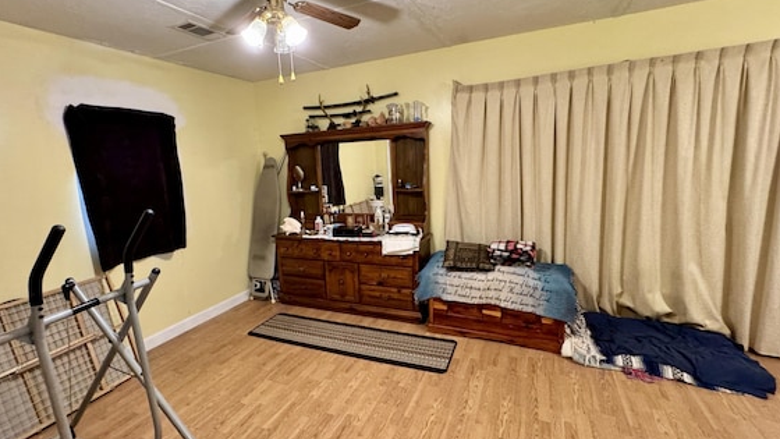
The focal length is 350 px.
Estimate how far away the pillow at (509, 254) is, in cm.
293.6
